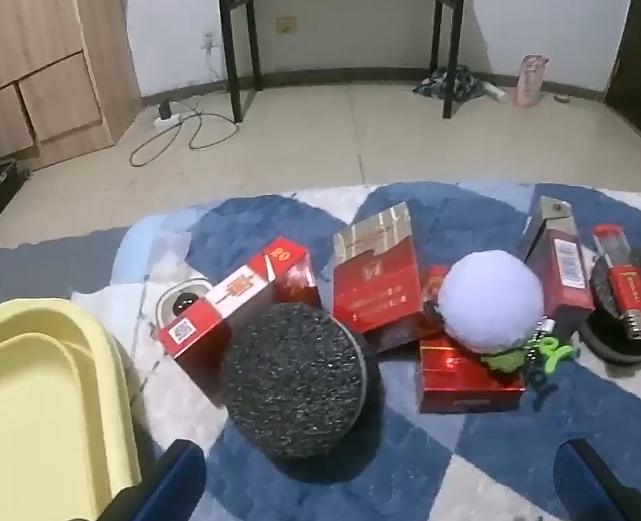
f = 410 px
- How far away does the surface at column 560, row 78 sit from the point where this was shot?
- approx. 1.63 m
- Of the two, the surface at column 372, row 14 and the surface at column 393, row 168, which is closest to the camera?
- the surface at column 393, row 168
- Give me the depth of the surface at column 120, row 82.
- approx. 1.49 m
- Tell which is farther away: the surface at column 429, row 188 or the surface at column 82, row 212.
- the surface at column 82, row 212
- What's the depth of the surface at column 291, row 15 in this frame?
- approx. 1.53 m
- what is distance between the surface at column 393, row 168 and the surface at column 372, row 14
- approx. 0.85 m
